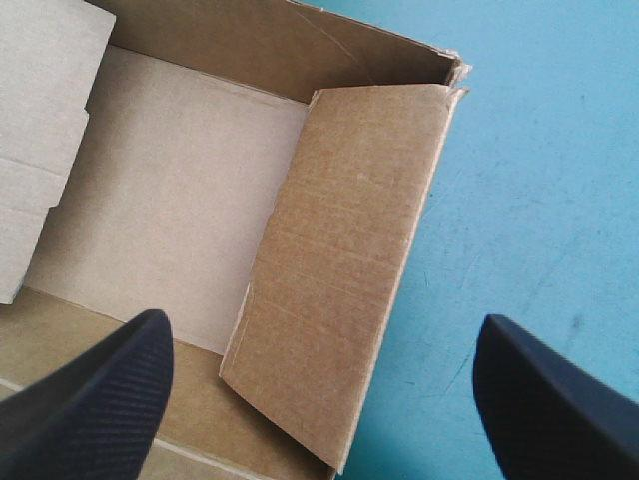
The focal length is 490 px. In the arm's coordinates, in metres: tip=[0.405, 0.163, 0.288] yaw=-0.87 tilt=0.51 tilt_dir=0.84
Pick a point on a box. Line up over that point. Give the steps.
Box: at (254, 170)
Spot straight below the gripper: (343, 309)
Error right in the image: about -0.062 m
Error up in the image: about 0.091 m
Image right, in the arm's axes = (cos(yaw), sin(yaw)) = (cos(-0.87), sin(-0.87)) = (0.645, -0.764)
Image up, in the arm's axes = (-sin(yaw), cos(yaw)) = (0.764, 0.645)
Move = error right * image right + error up * image up = -0.062 * (0.645, -0.764) + 0.091 * (0.764, 0.645) = (0.030, 0.106) m
Goal = tip + move = (0.405, 0.163) + (0.030, 0.106) = (0.435, 0.269) m
Distance to move = sqrt(0.030^2 + 0.106^2) = 0.110 m
Already lined up (within 0.02 m)? 0.110 >= 0.02, so no
